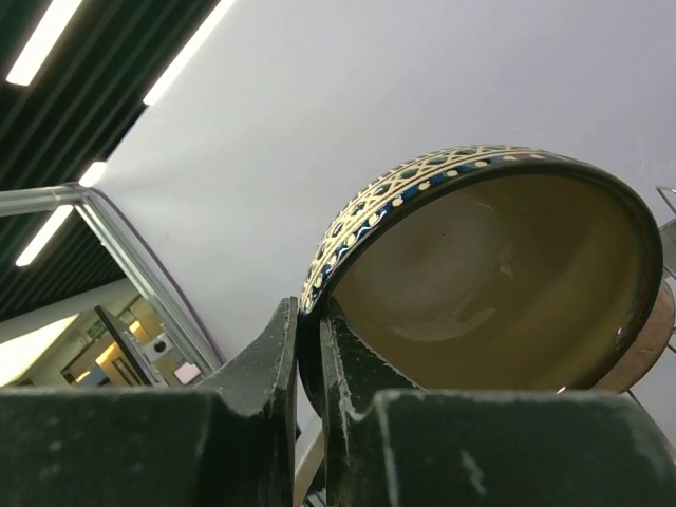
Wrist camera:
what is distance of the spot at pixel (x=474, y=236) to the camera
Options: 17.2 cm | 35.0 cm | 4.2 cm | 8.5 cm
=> 17.2 cm
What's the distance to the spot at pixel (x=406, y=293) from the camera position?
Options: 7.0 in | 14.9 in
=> 7.0 in
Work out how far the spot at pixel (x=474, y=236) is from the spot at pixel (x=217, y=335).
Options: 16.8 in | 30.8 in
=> 30.8 in
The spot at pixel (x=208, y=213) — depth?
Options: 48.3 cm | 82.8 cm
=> 82.8 cm
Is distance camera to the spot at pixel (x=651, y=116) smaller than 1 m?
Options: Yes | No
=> Yes
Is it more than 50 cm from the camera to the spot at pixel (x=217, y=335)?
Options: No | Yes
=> Yes
